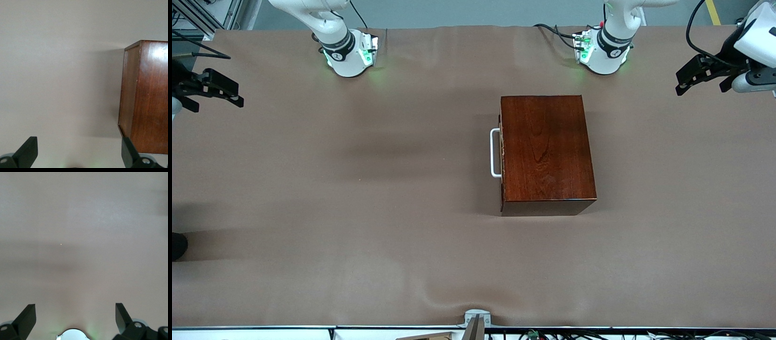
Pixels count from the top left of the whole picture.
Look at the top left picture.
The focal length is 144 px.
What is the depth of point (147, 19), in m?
0.578
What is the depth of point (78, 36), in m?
0.597
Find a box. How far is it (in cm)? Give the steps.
Location: (165, 96)
Opposite edges: (161, 153), (167, 41)
Size in the image = sqrt((167 - 161)^2 + (153 - 41)^2) = 112 px
True size: about 33.8 cm
Depth = focal length * true size / size in the image = 144 * 33.8 / 112 = 43.5 cm
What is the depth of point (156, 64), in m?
0.403
